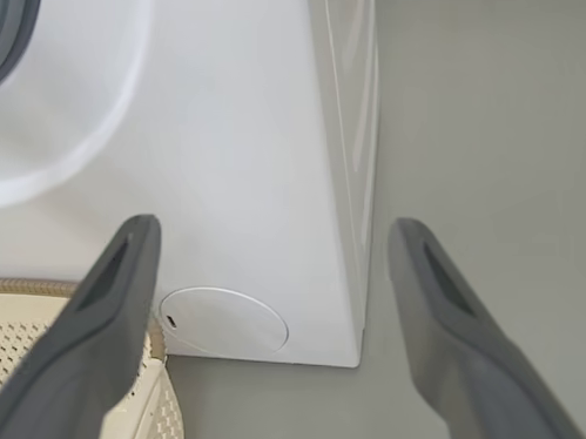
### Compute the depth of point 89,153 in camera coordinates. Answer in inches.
14.0

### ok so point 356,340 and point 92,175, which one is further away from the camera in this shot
point 356,340

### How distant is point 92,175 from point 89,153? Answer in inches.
0.7

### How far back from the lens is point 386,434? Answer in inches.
19.2

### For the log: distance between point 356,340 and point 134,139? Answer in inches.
9.8

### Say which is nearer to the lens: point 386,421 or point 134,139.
point 134,139

